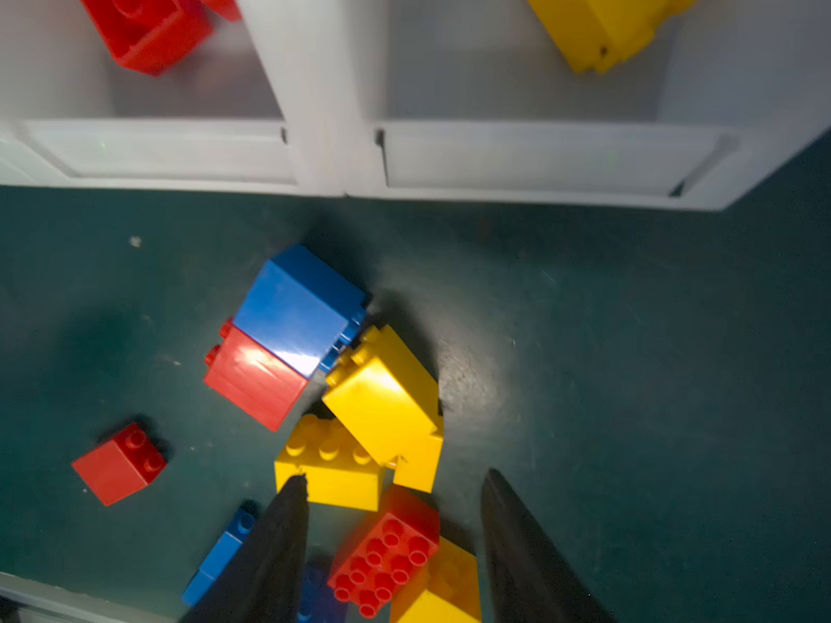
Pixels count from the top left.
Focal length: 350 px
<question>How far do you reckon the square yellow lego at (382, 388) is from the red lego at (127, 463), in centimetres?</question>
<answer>Roughly 16.0 centimetres.</answer>
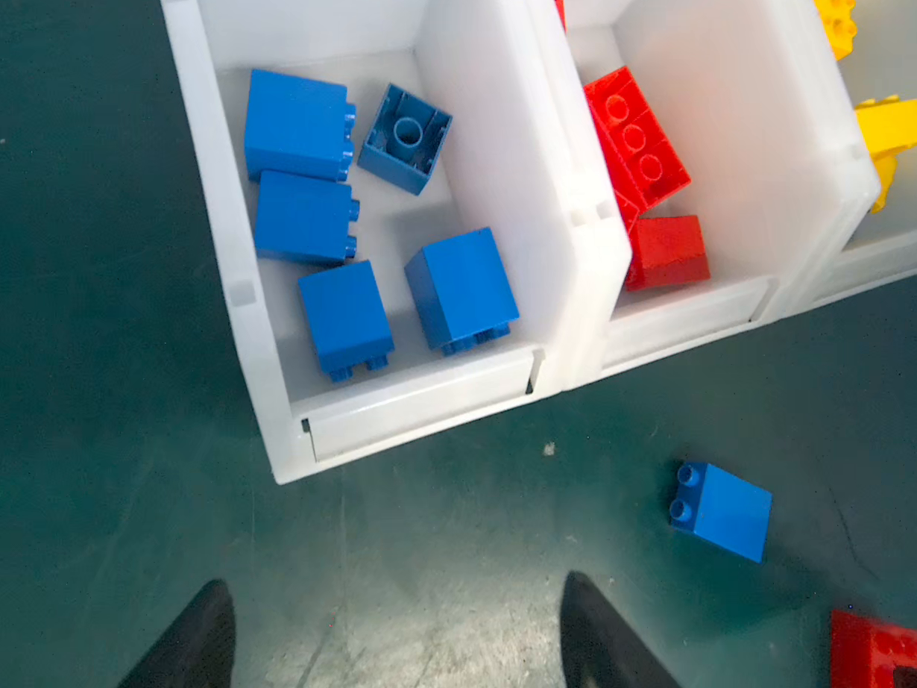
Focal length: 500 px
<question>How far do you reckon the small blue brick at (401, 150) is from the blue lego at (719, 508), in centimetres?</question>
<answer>Roughly 21.4 centimetres.</answer>
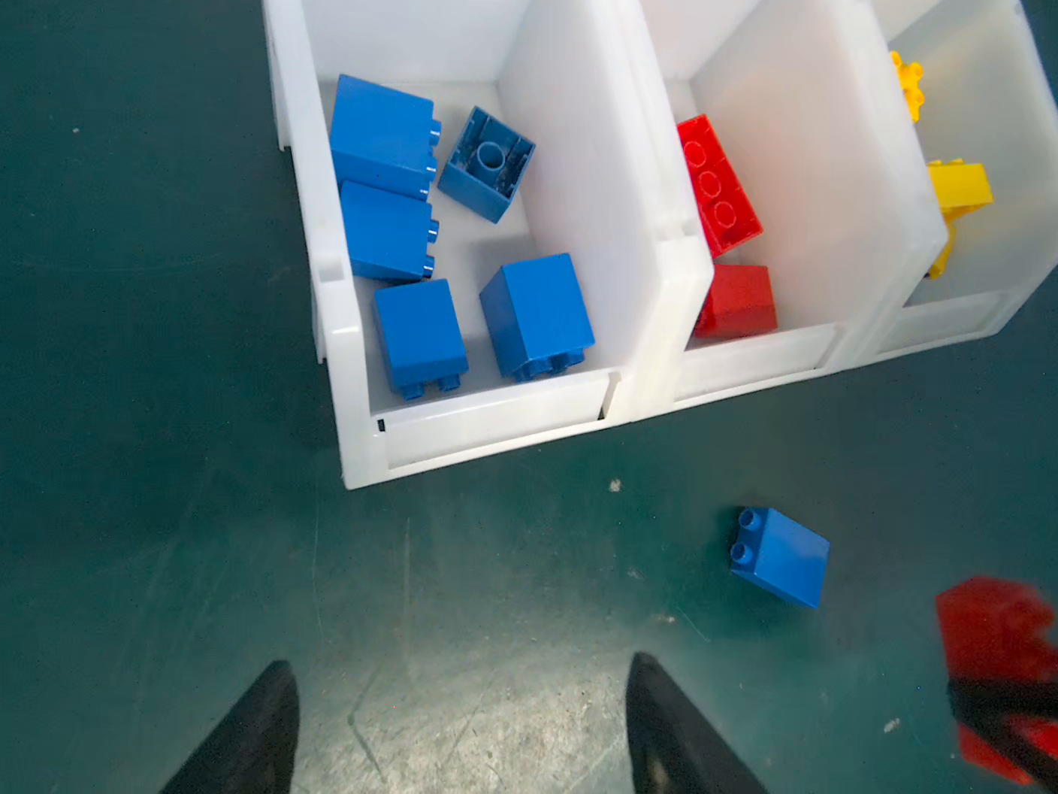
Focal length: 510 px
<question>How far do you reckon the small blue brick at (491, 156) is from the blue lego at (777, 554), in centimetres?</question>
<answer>Roughly 21.9 centimetres.</answer>
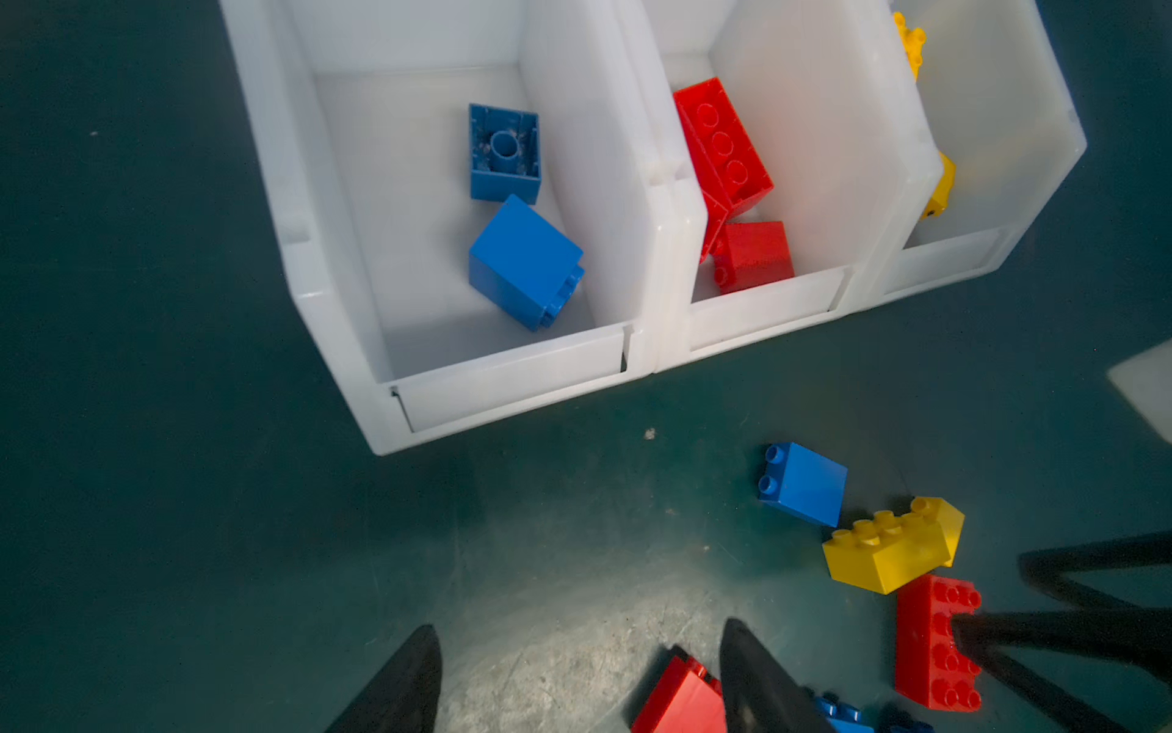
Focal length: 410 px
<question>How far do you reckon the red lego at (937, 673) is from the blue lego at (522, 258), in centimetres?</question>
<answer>Roughly 29.5 centimetres.</answer>
